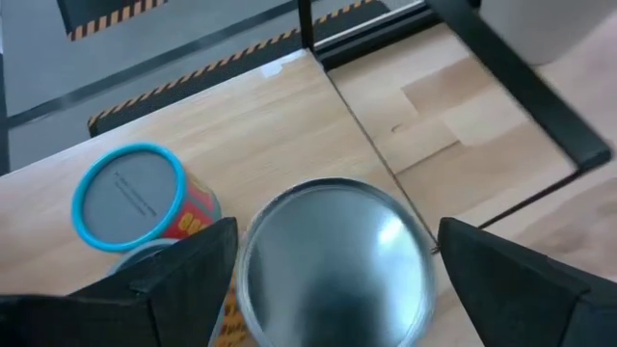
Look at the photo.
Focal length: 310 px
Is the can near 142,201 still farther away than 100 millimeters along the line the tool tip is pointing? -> Nope
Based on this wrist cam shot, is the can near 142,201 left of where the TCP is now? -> Yep
